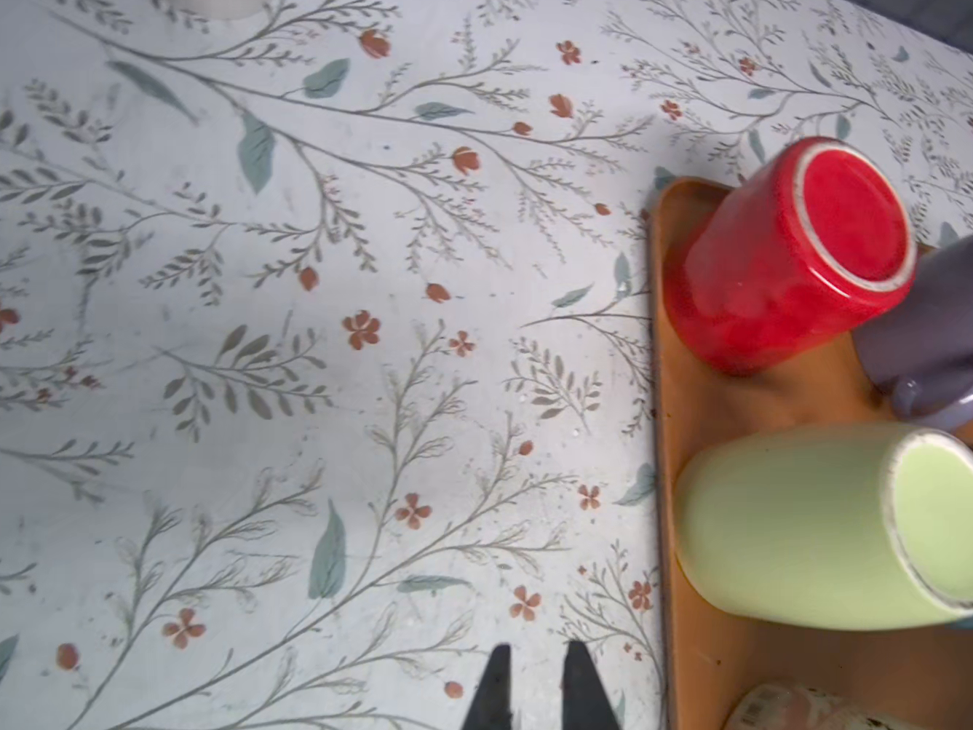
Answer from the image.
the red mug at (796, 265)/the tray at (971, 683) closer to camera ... the red mug
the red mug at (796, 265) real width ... 7.8 centimetres
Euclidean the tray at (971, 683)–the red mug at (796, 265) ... 26.5 centimetres
